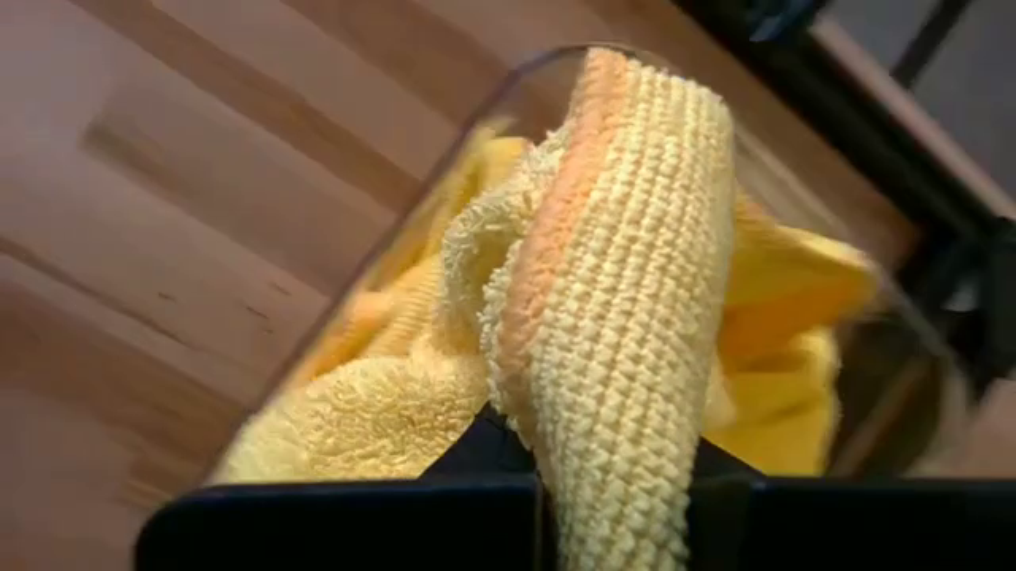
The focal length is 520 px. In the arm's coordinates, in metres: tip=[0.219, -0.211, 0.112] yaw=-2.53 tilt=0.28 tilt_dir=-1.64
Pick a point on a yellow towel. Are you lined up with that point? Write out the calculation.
Yellow towel: pixel (545, 308)
Spot straight below the gripper: (493, 292)
Error right in the picture: about -0.013 m, after correcting for the viewing angle (in raw pixels, the point is right of the landing spot)
Error up in the picture: about 0.021 m, after correcting for the viewing angle (in raw pixels, the point is below the landing spot)
Picture right, in the arm's axes = (cos(yaw), sin(yaw)) = (cos(-2.53), sin(-2.53)) = (-0.819, -0.574)
Picture up, in the arm's axes = (-sin(yaw), cos(yaw)) = (0.574, -0.819)
Move = error right * picture right + error up * picture up = -0.013 * (-0.819, -0.574) + 0.021 * (0.574, -0.819) = (0.023, -0.010) m
New position = tip + move = (0.219, -0.211) + (0.023, -0.010) = (0.242, -0.221) m
Length of the move = sqrt(0.023^2 + (-0.010)^2) = 0.025 m
Lined up (within 0.02 m)? 0.025 >= 0.02, so no
